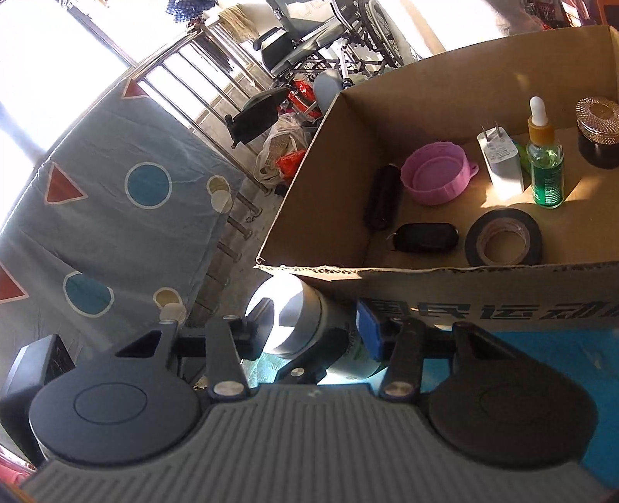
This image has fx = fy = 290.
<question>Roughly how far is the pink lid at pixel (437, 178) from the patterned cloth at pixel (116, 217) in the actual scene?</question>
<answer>120.5 cm.</answer>
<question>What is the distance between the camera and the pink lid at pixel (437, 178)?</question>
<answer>28.6 cm.</answer>
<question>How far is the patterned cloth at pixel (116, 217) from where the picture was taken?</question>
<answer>101.4 cm.</answer>
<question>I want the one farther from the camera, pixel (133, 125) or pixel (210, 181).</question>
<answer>Pixel (210, 181).</answer>
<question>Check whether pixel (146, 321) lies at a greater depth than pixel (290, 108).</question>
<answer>No.</answer>
